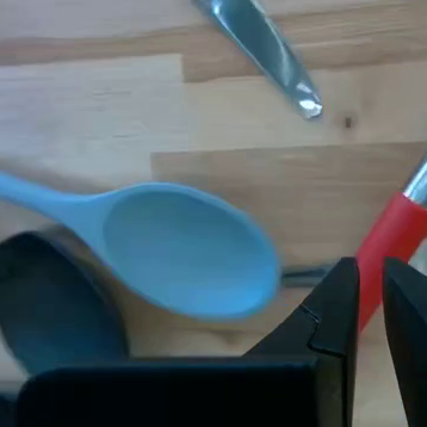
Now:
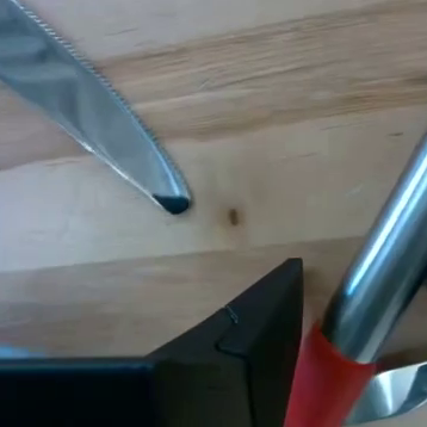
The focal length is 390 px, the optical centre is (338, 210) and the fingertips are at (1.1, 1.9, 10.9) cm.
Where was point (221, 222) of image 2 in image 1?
[339, 126]
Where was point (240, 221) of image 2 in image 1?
[352, 126]
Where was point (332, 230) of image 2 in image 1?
[412, 136]
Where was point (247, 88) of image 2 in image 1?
[369, 39]
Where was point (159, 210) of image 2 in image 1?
[299, 115]
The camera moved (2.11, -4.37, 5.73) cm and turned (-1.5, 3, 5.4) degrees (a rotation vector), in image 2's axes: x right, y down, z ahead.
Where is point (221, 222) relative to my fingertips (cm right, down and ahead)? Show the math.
In image 1: (339, 126)
Lens distortion: small
With the camera's turn undone = (339, 126) rotated by (1.5, -3, -5.4) degrees = (310, 116)
Shift in y = 116 - 222 = -106 px
Pixels from centre = 116 - 210 = -94 px
Depth = (focal length * move down - pixels from centre * move ahead) / shift = (390 * (-4.37) - (-94) * 5.73) / (-106) = (-1704.3 - (-538.62)) / (-106) = -1165.68 / (-106) = 11.0 cm
Right of the camera = (x - centre x) * depth / focal length = (221 - 338) * 11.0 / 390 = -3.3 cm
Down from the camera = (y - centre y) * depth / focal length = (222 - 210) * 11.0 / 390 = 0.3 cm
From the fingertips = (right, down, depth) - fingertips = (-3.3, 0.3, 11.0) - (1.1, 1.9, 10.9) = (-4.4, -1.6, 0.1) cm
Would the fingertips close on that exact spot? maybe
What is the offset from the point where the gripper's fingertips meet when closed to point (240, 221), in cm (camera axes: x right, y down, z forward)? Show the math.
In image 1: (352, 126)
Lens distortion: small
With the camera's turn undone = (352, 126) rotated by (1.5, -3, -5.4) degrees = (323, 115)
Shift in y = 115 - 221 = -106 px
Pixels from centre = 115 - 210 = -95 px
Depth = (focal length * move down - pixels from centre * move ahead) / shift = (390 * (-4.37) - (-95) * 5.73) / (-106) = (-1704.3 - (-544.35)) / (-106) = -1159.95 / (-106) = 10.9 cm
Right of the camera = (x - centre x) * depth / focal length = (240 - 338) * 10.9 / 390 = -2.7 cm
Down from the camera = (y - centre y) * depth / focal length = (221 - 210) * 10.9 / 390 = 0.3 cm
From the fingertips = (right, down, depth) - fingertips = (-2.7, 0.3, 10.9) - (1.1, 1.9, 10.9) = (-3.8, -1.6, 0.0) cm
Would the fingertips close on that exact spot? maybe
